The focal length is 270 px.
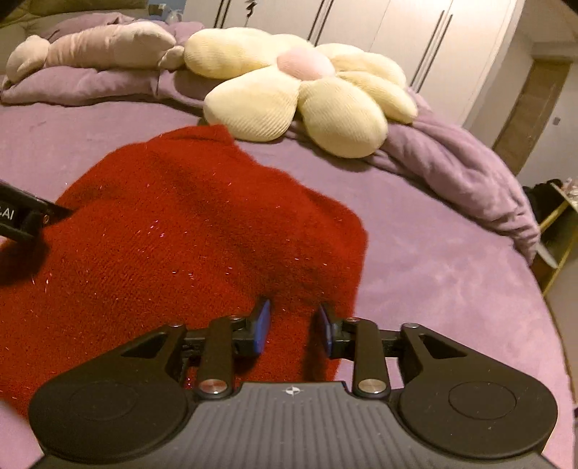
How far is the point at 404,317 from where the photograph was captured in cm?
22.4

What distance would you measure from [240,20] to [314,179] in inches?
78.90

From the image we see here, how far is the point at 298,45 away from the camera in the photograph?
0.568m

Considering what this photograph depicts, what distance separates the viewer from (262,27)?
151.9cm

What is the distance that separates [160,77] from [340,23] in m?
1.622

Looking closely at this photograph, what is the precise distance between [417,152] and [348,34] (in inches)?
63.25

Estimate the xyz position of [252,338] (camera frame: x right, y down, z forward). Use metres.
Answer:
(-0.015, 0.034, 0.091)

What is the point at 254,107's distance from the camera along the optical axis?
408 mm

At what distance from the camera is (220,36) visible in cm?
42.1

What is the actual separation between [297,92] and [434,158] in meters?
0.293

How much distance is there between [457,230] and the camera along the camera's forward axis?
1.308ft

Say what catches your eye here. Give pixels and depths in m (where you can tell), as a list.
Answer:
- pale pink plush toy (98, 47)
- cream flower-shaped cushion (299, 97): 0.455 m
- rumpled purple duvet (462, 162): 0.462 m

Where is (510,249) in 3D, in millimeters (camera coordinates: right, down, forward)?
(463, 10, 436)

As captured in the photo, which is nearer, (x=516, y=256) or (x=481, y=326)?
(x=481, y=326)

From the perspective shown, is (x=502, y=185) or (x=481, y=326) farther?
(x=502, y=185)

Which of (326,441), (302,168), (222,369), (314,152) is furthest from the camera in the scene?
(314,152)

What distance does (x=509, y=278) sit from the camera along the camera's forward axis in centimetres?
33.8

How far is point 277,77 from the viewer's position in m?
0.450
